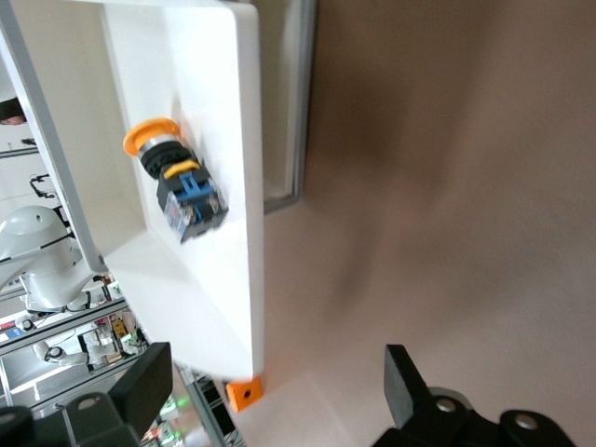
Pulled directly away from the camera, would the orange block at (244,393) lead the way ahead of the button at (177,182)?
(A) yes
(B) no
A
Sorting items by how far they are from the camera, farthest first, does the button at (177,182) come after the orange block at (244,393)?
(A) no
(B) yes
B
